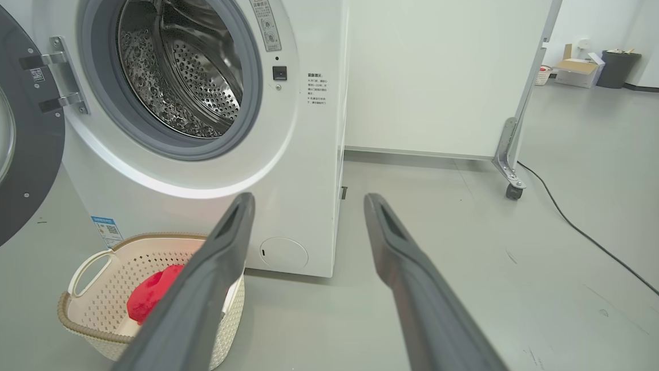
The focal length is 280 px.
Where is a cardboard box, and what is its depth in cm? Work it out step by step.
Position in the image: (578, 72)
Edges: (559, 62), (598, 76)
Span in the image = √((598 − 559)² + (76 − 62)²) = 41 px
Physical span ≈ 32.6 cm
Depth = focal length × physical span ÷ span in the image = 280 × 32.6 ÷ 41 = 222.6 cm
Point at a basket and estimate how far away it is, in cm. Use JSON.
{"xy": [91, 309], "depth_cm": 47.6}
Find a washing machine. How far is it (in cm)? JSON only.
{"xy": [154, 76], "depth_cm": 75.1}
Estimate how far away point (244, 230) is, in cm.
8.7
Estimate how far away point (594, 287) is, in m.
0.592
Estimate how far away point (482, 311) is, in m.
0.561
